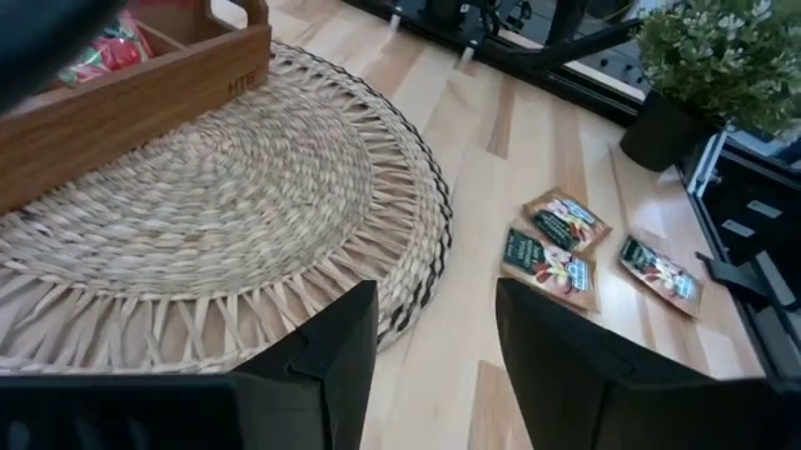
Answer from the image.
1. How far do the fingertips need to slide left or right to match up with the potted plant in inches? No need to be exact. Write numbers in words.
Right by eleven inches
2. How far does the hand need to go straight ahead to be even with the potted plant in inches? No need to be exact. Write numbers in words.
Twelve inches
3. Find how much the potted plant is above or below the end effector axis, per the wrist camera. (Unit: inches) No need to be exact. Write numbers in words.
Up by four inches
